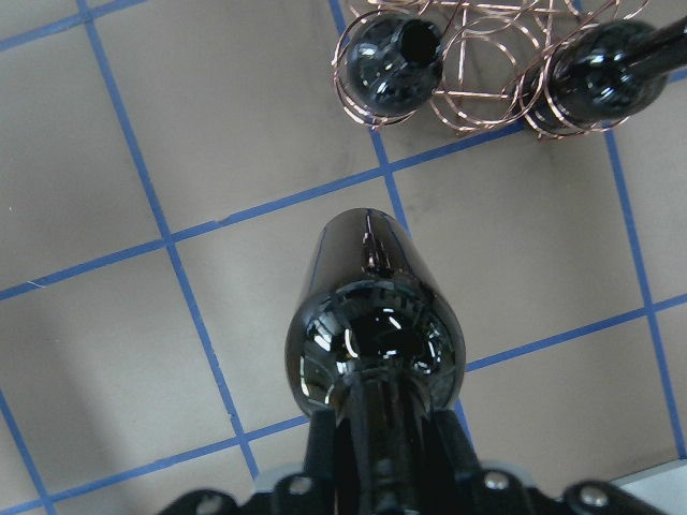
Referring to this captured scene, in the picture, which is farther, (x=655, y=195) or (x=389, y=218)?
(x=655, y=195)

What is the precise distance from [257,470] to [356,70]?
1.480ft

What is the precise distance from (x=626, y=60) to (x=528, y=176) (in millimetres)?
198

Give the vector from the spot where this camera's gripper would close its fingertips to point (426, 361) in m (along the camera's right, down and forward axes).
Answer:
(0.017, -0.021, 0.014)

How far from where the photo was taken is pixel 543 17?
0.51m

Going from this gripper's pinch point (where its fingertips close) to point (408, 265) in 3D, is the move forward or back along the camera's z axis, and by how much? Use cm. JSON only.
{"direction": "forward", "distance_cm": 4.8}

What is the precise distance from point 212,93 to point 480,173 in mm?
292

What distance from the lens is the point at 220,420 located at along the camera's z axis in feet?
1.85

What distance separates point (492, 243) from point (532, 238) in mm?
45

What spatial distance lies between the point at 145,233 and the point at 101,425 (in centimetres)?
22.6

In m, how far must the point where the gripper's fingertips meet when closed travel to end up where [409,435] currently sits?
0.03

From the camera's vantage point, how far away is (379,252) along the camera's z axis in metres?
0.22

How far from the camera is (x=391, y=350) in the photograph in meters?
0.17

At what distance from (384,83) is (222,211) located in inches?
10.04

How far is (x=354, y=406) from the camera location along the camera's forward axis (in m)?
0.14

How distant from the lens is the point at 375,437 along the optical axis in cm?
12.8

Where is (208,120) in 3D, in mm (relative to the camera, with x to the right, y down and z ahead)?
(-142, -142, 517)

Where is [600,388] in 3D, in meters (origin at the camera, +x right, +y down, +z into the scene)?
(0.292, 0.151, 0.572)

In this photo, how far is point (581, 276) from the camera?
1.813ft

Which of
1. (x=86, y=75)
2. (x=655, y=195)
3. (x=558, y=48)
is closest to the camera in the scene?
(x=558, y=48)

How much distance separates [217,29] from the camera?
504 mm

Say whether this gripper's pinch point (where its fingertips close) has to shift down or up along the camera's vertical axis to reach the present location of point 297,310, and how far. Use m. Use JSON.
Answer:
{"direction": "up", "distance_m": 0.037}

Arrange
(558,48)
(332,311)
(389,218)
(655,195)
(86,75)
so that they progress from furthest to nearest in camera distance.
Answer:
(655,195), (86,75), (558,48), (389,218), (332,311)

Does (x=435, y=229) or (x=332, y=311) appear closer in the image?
(x=332, y=311)

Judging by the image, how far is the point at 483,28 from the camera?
1.679 ft

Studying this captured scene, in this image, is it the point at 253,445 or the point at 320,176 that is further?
the point at 253,445

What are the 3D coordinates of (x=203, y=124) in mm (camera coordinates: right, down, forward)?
(-147, -137, 517)
